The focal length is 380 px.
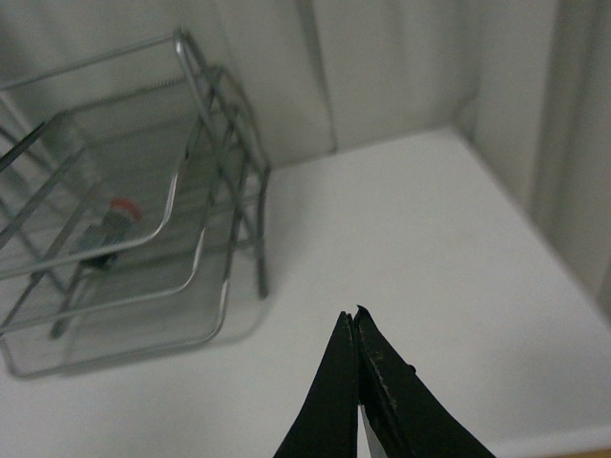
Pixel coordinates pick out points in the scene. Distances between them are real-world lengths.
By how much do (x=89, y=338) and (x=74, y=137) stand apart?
0.297 meters

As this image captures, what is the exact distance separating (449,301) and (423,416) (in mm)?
348

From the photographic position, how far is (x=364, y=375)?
0.080m

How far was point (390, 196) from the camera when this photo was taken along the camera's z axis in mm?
529

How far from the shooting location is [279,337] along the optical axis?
0.401 metres

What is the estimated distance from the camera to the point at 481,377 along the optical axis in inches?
12.76

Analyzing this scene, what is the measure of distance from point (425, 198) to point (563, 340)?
0.775ft

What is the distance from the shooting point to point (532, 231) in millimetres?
429

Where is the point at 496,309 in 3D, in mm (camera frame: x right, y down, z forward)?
(185, 74, 367)

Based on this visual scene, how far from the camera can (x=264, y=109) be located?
0.553 m

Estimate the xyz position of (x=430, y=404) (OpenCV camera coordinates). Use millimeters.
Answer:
(22, 30, 67)

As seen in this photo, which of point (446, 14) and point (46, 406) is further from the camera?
point (446, 14)

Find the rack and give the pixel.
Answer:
(135,219)

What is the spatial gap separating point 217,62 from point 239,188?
185 millimetres

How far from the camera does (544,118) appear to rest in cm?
50.9

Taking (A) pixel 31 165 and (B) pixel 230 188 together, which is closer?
(B) pixel 230 188

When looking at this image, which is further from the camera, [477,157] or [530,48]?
[477,157]

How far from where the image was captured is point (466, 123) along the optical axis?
599 millimetres
